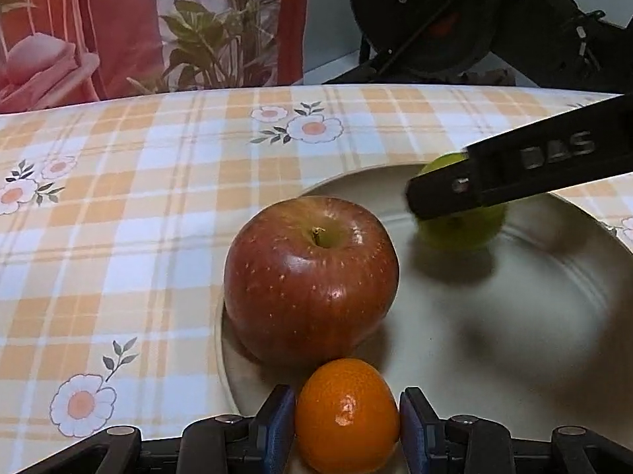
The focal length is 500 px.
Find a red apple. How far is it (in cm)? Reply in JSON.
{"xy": [312, 270], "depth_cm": 16.1}
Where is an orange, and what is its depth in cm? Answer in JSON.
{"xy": [345, 407], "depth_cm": 14.6}
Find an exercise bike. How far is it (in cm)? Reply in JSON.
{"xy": [429, 2], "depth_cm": 113.2}
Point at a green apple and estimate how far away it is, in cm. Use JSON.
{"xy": [462, 231], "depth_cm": 21.2}
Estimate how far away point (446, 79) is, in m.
1.32
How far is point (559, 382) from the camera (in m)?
0.19
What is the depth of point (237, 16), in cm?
72.2
